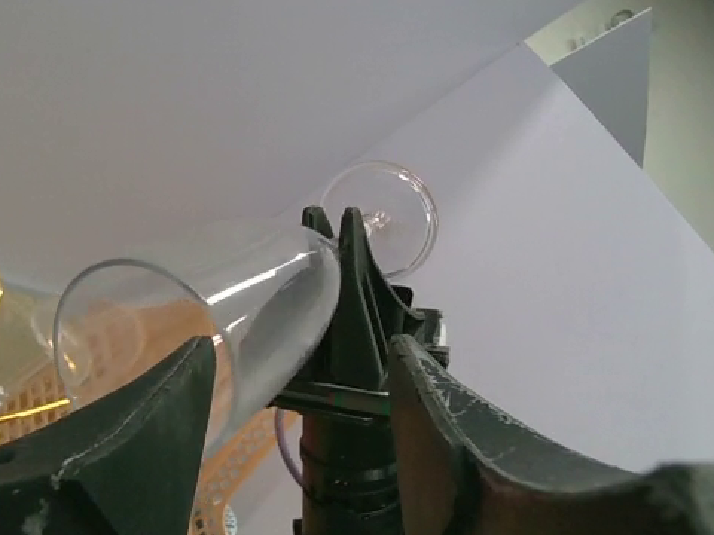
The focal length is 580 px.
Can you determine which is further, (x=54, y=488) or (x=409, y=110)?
(x=409, y=110)

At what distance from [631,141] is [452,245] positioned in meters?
0.797

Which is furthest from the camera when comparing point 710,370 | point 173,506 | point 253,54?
point 710,370

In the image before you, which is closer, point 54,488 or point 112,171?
point 54,488

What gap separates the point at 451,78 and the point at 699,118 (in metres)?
1.541

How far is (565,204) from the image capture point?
95.1 centimetres

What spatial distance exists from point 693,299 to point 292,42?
0.691 meters

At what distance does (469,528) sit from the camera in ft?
0.224

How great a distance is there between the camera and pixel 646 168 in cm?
212.5

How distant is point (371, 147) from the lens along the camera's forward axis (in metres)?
1.090

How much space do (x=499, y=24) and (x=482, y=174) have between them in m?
0.253

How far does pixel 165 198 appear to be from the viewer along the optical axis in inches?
36.76

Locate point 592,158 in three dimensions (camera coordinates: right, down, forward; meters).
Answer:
(0.384, -0.179, 0.950)

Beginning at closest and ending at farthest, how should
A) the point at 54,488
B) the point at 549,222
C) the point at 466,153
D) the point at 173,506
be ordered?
the point at 54,488 → the point at 173,506 → the point at 549,222 → the point at 466,153

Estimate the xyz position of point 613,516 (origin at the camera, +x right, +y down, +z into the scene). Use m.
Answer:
(0.018, 0.018, 0.042)

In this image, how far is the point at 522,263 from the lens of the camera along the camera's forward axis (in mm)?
955

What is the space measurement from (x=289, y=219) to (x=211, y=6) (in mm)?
493

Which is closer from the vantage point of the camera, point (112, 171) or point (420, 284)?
point (112, 171)

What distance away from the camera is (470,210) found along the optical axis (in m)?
1.002

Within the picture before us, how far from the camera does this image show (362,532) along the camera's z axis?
0.297 meters

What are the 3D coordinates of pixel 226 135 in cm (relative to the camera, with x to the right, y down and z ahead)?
(-20.2, -20.4, 88.2)

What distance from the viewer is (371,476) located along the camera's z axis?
290 millimetres

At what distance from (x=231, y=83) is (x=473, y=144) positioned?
445 mm
